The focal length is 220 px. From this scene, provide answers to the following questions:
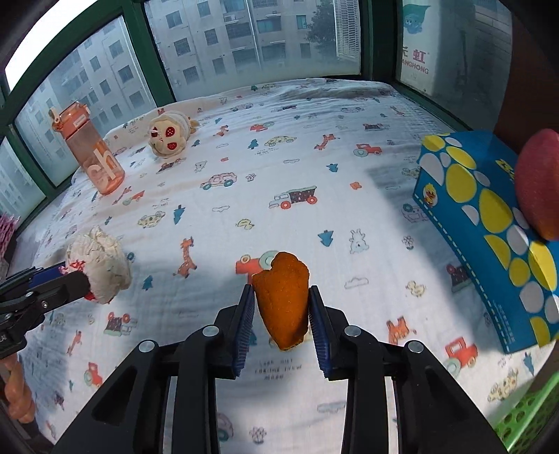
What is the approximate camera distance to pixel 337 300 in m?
0.171

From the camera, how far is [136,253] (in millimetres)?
235

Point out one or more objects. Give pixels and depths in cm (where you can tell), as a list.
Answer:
- bite-like notch (282, 300): 10.4 cm
- green perforated plastic basket (527, 415)
- red apple (539, 184)

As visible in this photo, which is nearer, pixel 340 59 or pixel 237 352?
pixel 237 352

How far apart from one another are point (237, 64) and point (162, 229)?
0.483m

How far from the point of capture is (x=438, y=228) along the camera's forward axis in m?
0.187

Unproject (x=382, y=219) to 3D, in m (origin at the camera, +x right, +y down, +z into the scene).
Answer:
(0.109, -0.020, 0.209)

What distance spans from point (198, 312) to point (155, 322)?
0.052 meters

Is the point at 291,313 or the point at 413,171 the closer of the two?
the point at 291,313

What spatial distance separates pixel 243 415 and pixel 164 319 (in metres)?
0.119

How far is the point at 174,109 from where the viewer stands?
0.433 metres

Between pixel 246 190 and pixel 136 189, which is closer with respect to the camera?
pixel 246 190

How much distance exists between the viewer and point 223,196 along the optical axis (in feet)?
0.869

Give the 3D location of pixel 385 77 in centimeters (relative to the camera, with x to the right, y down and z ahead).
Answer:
(32.4, -49.1, 45.8)

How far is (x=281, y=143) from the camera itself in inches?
12.51

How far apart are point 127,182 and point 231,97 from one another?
0.334 metres

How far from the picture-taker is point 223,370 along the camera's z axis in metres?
0.065

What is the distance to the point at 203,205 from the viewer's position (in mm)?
262
